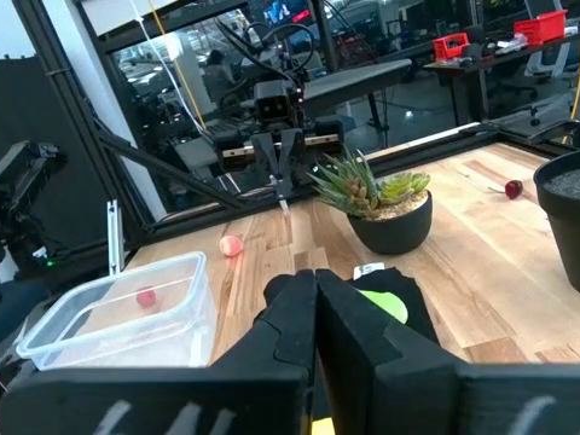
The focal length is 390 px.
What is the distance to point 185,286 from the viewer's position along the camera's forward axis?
1.450 feet

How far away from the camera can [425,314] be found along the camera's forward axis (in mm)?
356

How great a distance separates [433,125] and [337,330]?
375.5cm

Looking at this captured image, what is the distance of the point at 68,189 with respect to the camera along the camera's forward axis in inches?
95.53

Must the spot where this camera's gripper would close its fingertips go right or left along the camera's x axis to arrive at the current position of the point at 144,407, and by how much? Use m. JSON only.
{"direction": "left", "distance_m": 0.021}

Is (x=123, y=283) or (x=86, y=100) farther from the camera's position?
(x=86, y=100)

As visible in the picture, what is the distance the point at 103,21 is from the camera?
3.350m

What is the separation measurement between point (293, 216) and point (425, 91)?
3177 millimetres

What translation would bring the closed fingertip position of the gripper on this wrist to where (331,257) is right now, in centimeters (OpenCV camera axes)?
(4.6, 3.4, 40.5)

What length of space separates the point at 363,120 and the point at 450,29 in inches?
39.06

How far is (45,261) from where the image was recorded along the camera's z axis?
80.7cm

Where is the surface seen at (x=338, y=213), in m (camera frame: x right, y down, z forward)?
(0.080, -0.007, 0.645)

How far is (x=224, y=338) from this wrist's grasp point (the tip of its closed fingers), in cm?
33.8

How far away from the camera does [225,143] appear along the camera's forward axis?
0.575 metres

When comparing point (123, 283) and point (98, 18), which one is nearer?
point (123, 283)

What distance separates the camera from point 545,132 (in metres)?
0.621

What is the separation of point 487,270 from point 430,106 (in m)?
3.401

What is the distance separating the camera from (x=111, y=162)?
0.728 m

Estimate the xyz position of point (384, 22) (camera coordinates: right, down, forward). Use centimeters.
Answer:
(81.6, -168.4, 339.0)

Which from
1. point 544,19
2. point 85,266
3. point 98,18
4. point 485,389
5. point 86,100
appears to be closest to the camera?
point 485,389

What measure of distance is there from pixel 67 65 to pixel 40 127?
2.691 metres

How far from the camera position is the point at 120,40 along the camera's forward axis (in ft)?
11.276

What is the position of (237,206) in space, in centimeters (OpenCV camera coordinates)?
(-10.3, -2.2, 76.7)

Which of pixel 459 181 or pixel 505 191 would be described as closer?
pixel 505 191

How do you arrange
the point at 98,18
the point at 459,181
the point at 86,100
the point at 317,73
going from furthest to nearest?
the point at 98,18
the point at 317,73
the point at 86,100
the point at 459,181

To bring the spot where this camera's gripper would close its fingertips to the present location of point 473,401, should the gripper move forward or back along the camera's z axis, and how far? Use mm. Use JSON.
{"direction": "back", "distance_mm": 73}

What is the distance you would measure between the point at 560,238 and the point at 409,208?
0.153 meters
